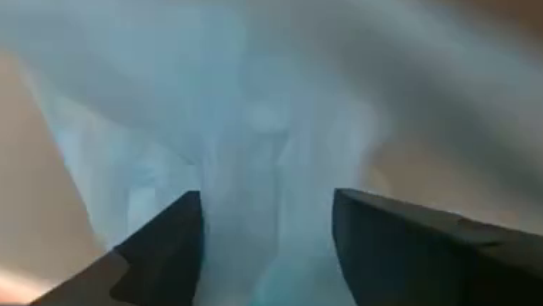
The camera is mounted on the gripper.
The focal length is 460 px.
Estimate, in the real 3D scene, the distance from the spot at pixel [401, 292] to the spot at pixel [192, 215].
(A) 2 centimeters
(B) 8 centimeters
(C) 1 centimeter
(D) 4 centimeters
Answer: D
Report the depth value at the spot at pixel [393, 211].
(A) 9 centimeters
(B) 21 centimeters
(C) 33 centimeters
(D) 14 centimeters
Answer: A
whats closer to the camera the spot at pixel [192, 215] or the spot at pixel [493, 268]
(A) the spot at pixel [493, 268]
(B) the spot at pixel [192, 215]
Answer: A
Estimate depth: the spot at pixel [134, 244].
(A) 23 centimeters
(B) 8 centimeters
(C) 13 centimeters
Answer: B
